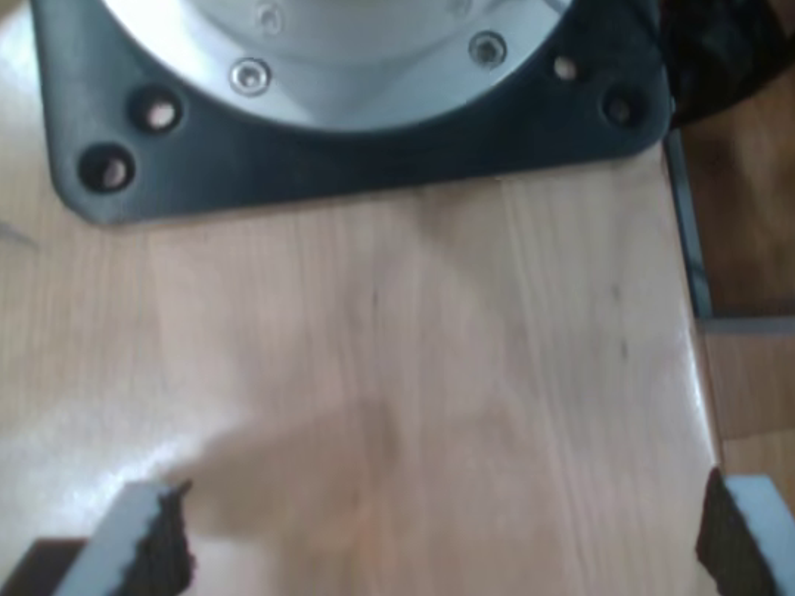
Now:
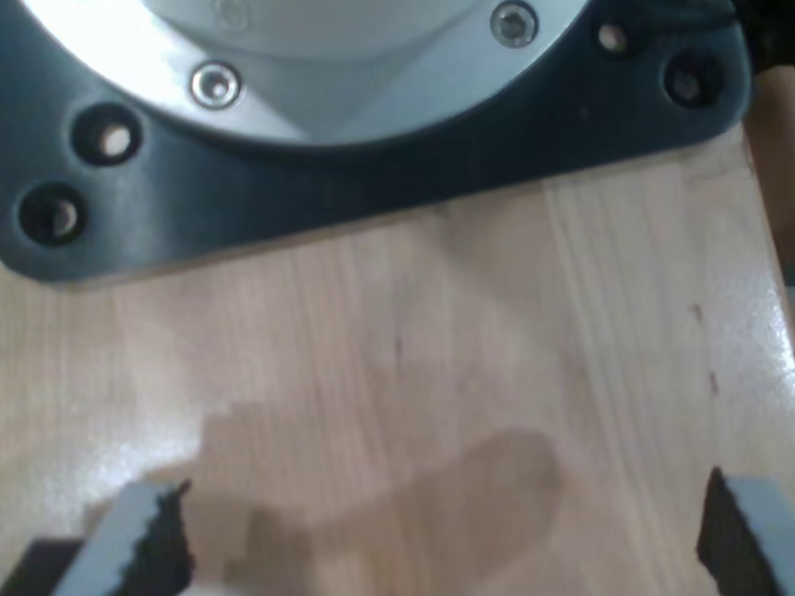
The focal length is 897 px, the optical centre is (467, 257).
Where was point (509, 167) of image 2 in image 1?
[475, 163]
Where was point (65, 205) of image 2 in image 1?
[116, 163]
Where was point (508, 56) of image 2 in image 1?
[480, 74]
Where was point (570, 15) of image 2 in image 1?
[531, 47]
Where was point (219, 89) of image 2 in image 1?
[251, 80]
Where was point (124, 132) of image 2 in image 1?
[169, 108]
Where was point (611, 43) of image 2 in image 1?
[563, 72]
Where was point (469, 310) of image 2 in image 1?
[435, 275]
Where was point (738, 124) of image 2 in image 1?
[658, 144]
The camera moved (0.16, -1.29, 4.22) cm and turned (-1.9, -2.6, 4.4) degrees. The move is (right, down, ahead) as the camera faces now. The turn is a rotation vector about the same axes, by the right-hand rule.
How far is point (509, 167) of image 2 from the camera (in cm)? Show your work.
Same point in image 1: (475, 163)
Lens distortion: small
With the camera's turn undone = (475, 163) rotated by (1.9, 2.6, -4.4) degrees = (507, 131)
Disparity in y = 131 - 167 = -36 px
Pixels from centre = 131 - 257 = -126 px
Depth = (focal length × move down - pixels from centre × move ahead) / disparity = (897 × (-1.29) - (-126) × 4.22) / (-36) = (-1157.13 - (-531.72)) / (-36) = -625.41 / (-36) = 17.4 cm
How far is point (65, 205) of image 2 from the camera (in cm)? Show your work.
Same point in image 1: (116, 163)
Lens distortion: small
With the camera's turn undone = (116, 163) rotated by (1.9, 2.6, -4.4) degrees = (154, 160)
Disparity in x = 154 - 65 = 89 px
Pixels from centre = 154 - 467 = -313 px
Depth = (focal length × move right - pixels from centre × move ahead) / disparity = (897 × 0.16 - (-313) × 4.22) / 89 = (143.52 - (-1320.86)) / 89 = 1464.38 / 89 = 16.5 cm
